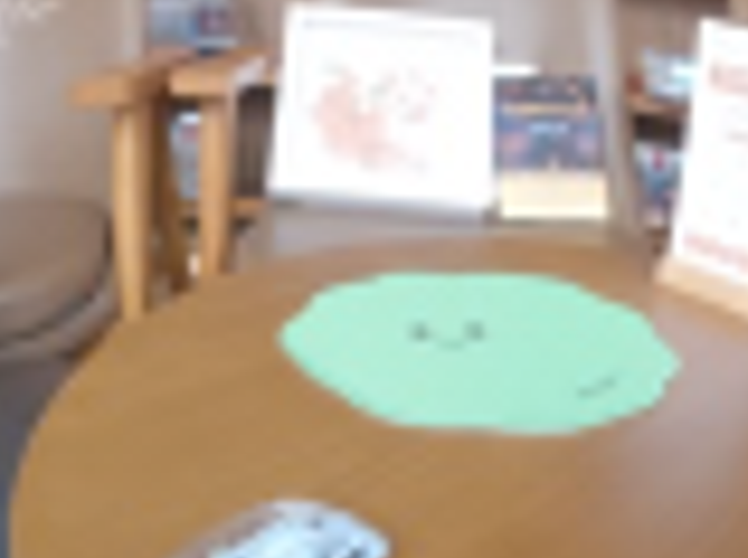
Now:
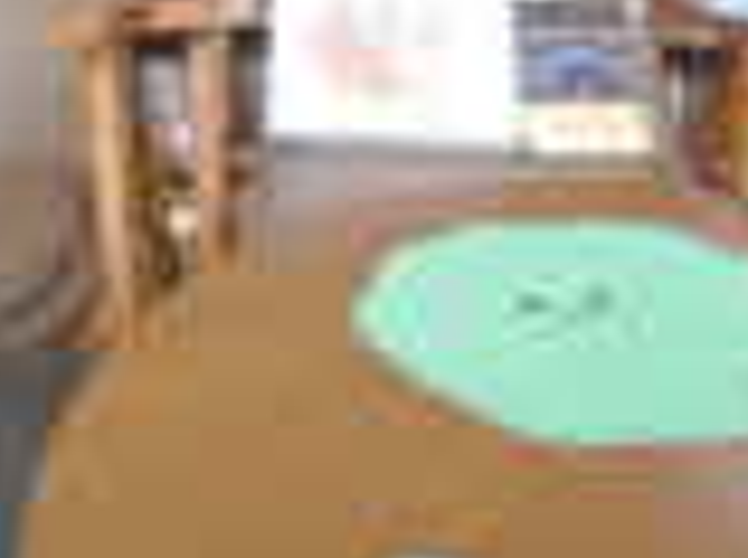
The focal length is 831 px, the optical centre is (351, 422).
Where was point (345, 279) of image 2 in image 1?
[283, 306]
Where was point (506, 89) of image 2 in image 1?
[483, 159]
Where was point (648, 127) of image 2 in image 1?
[609, 196]
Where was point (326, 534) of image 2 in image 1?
[224, 469]
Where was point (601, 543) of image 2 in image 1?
[414, 489]
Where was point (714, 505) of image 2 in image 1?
[512, 473]
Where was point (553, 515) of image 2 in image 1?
[385, 469]
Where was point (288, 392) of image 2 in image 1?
[221, 382]
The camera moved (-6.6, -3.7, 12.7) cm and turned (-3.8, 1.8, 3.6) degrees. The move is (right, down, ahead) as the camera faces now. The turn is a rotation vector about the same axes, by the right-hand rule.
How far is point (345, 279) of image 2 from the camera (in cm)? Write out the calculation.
Same point in image 1: (283, 306)
Lens distortion: small
Without the rotation = (283, 306) rotated by (3.8, -1.8, -3.6) degrees = (247, 254)
Shift in x = 247 - 345 = -98 px
Pixels from centre = 247 - 351 = -104 px
Depth = (focal length * move right - pixels from centre * move ahead) / shift = (831 * (-6.6) - (-104) * 12.7) / (-98) = (-5484.6 - (-1320.8)) / (-98) = -4163.8 / (-98) = 42.5 cm
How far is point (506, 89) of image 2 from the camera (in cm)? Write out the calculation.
Same point in image 1: (483, 159)
Lens distortion: too large to triangulate
Estimated depth ~ 92.4 cm
